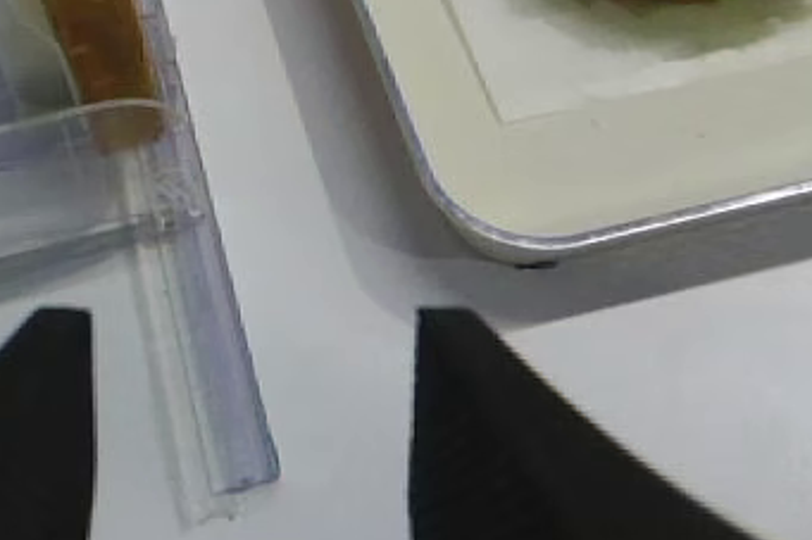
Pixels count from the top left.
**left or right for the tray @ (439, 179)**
right

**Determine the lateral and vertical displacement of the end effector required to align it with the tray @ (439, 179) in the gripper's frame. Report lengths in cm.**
right: 5.0, down: 5.6

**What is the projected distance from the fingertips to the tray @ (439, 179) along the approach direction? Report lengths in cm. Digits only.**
17.6

